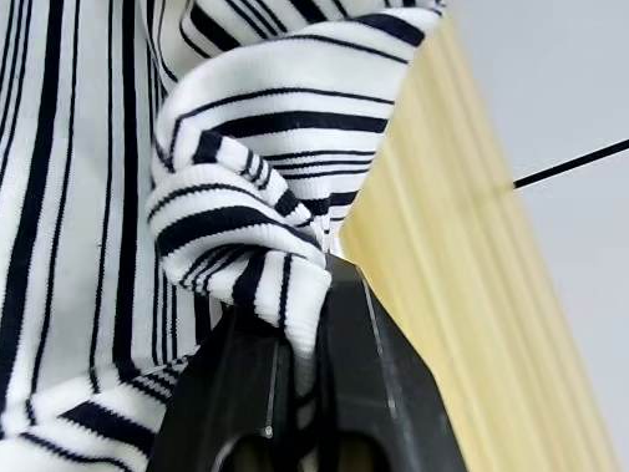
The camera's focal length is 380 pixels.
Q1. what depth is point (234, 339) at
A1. 0.058 meters

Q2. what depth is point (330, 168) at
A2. 0.086 meters

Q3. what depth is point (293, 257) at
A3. 0.064 meters

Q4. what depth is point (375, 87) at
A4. 0.084 meters

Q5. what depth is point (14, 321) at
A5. 0.085 meters

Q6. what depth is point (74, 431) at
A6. 0.079 meters

